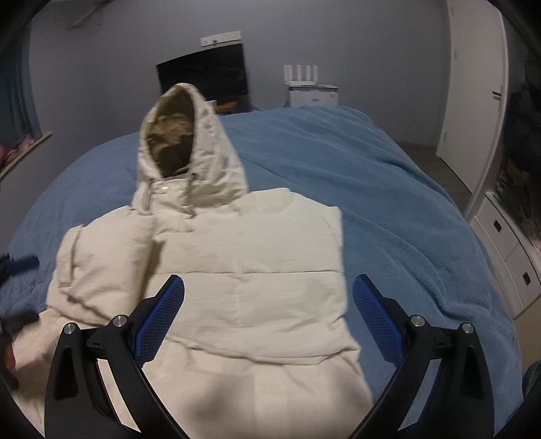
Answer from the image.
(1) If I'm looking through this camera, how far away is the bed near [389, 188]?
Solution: 14 inches
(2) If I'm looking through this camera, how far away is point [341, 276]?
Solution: 8 inches
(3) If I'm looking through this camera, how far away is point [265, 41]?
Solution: 44 inches
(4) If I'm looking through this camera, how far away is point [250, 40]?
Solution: 44 inches
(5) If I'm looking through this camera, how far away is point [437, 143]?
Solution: 63 inches
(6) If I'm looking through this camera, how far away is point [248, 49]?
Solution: 46 inches
